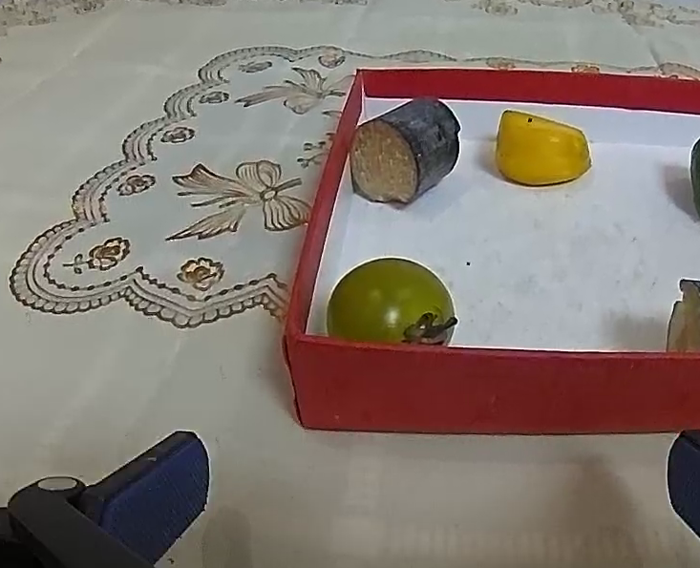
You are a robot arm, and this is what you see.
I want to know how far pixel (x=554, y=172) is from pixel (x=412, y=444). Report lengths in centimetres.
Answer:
14.5 centimetres.
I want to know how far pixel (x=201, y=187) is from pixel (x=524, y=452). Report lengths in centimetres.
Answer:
18.7 centimetres.
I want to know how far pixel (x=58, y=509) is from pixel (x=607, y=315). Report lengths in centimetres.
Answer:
18.1 centimetres.
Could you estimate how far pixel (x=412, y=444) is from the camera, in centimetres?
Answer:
18.4 centimetres.
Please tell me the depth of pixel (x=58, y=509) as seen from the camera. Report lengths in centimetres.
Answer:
8.8 centimetres.
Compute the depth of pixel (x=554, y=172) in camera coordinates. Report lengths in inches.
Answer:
11.0 inches.
